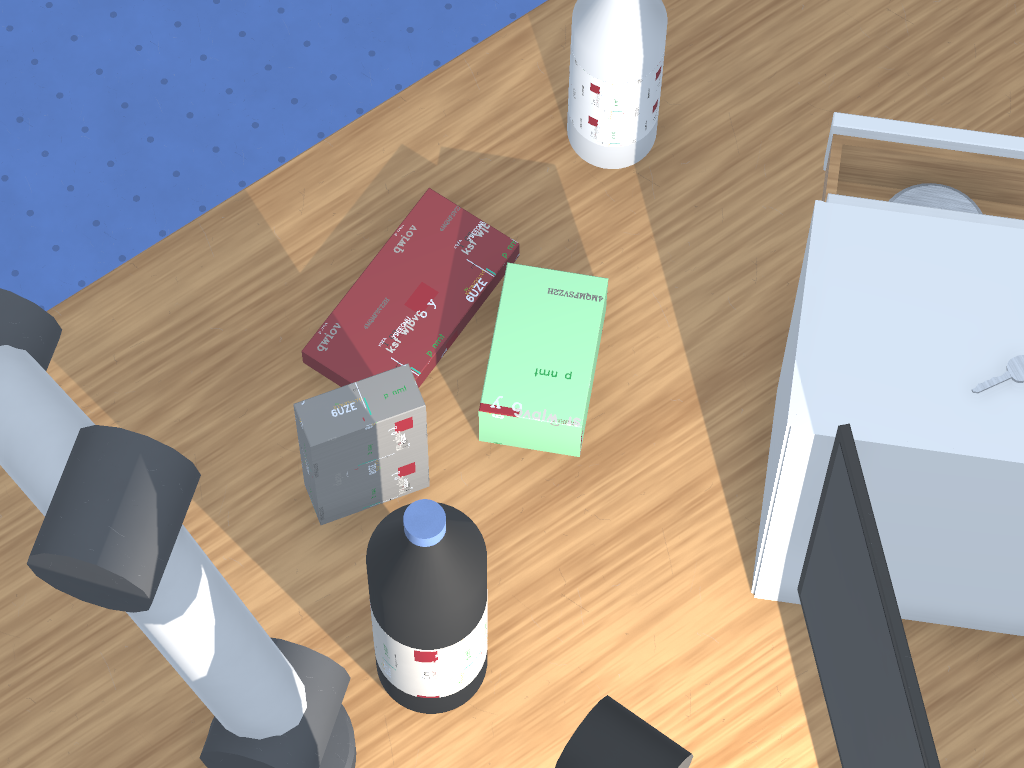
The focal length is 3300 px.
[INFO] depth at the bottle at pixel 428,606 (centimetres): 237
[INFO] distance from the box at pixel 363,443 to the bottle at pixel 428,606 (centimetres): 20
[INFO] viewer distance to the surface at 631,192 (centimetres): 277
